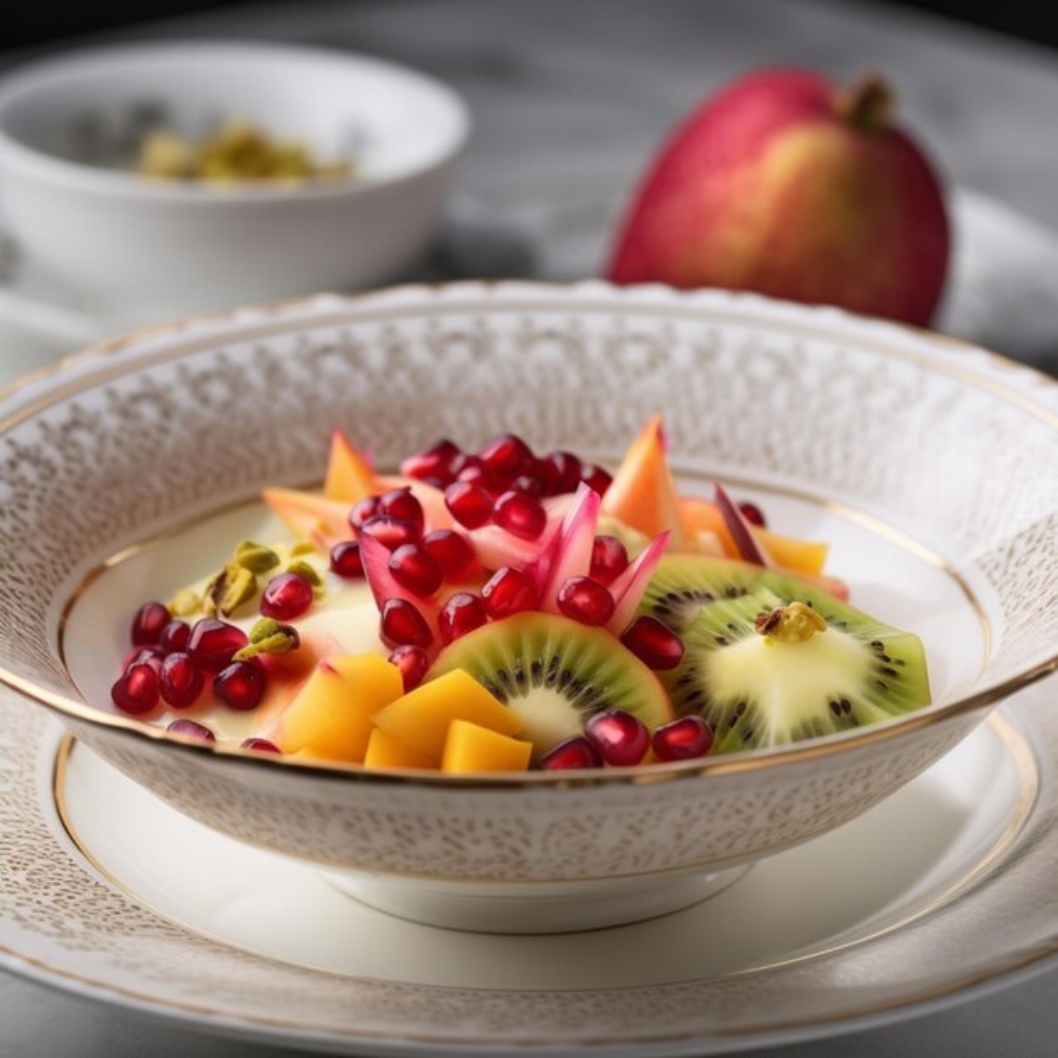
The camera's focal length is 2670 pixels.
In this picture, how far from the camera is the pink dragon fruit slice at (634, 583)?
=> Somewhere near 46.4 cm.
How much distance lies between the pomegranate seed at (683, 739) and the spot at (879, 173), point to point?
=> Approximately 32.2 cm.
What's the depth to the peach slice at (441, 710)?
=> I'd say 43.8 cm.
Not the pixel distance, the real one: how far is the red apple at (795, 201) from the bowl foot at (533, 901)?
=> Looks like 33.0 cm.
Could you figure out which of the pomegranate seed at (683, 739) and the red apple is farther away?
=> The more distant is the red apple.
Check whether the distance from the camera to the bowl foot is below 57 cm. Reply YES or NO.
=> YES
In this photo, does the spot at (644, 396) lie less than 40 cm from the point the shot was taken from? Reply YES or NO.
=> NO
